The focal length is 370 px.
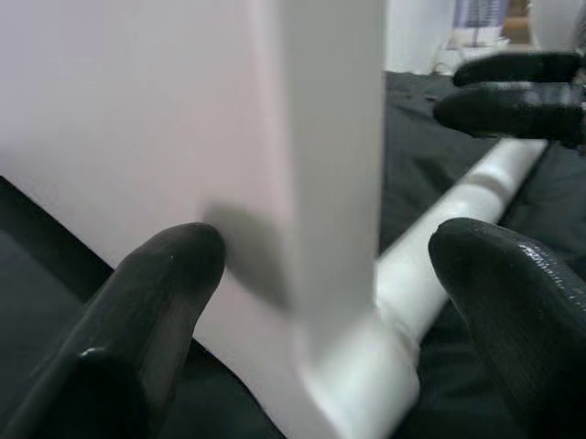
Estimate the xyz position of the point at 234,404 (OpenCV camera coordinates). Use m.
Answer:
(-0.026, 0.079, 0.156)

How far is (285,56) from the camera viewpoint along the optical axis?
64 mm

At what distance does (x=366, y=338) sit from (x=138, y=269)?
0.290ft

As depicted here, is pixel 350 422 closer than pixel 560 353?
No

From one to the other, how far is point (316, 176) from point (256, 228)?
0.021 meters

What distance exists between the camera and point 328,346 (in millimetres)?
114

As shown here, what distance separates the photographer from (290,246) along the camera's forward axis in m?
0.088

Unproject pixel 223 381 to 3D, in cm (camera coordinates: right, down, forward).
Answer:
(-3.2, 7.2, 16.3)

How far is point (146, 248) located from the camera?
7.4cm

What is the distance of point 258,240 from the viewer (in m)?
0.092

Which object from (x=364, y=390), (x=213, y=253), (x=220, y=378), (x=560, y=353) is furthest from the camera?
(x=220, y=378)

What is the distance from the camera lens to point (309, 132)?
0.240ft

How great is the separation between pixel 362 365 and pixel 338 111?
0.084m

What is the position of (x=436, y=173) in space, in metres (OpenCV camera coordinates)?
(0.138, -0.045, 0.365)

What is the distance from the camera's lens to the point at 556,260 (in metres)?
0.071

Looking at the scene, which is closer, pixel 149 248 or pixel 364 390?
pixel 149 248

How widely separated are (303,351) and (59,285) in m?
0.201

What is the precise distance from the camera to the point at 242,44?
0.203 ft

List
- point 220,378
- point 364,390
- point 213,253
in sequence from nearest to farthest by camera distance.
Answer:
point 213,253
point 364,390
point 220,378

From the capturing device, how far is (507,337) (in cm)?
6.8

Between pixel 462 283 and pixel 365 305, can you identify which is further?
pixel 365 305

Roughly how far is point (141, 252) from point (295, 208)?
3.3 cm
